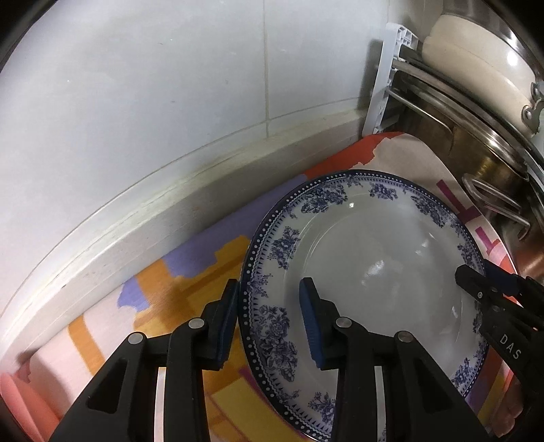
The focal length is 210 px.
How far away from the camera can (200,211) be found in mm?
160

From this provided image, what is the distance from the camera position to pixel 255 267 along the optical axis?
0.121 m

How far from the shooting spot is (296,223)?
14.1 centimetres

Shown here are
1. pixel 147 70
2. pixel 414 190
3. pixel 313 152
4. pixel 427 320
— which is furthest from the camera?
pixel 313 152

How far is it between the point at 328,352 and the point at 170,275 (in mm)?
120

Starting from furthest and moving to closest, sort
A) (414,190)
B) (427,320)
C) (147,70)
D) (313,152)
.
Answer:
(313,152), (414,190), (427,320), (147,70)

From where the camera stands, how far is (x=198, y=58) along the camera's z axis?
9.1 centimetres

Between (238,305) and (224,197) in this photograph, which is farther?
(224,197)

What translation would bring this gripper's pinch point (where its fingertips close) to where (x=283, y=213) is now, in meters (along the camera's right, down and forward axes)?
(0.009, -0.047, 0.010)

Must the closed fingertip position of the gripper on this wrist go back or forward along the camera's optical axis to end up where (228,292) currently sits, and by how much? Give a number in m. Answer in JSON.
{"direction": "back", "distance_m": 0.031}

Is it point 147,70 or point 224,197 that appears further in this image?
point 224,197

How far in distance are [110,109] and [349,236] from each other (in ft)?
0.596

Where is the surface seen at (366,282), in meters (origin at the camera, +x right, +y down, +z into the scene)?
(0.068, 0.036, 0.134)

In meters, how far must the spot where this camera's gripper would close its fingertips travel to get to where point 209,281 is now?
0.042

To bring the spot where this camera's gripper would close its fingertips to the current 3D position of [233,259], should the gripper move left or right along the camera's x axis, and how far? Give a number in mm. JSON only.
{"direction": "left", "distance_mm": 25}

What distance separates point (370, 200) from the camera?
0.520ft

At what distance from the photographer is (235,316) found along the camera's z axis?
0.318 ft

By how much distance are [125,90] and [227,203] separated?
0.121 m

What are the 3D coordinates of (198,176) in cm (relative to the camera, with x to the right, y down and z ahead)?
(-5.3, -4.1, 14.7)

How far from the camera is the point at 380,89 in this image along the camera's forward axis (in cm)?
16.5

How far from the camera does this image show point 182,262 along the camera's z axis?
0.144 m

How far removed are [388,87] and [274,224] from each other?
19.8 centimetres

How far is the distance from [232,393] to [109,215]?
0.147 meters

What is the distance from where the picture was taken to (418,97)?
136mm

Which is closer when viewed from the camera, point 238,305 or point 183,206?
point 238,305

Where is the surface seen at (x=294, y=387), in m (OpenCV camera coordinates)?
(0.013, 0.081, 0.085)

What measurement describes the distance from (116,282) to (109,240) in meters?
0.034
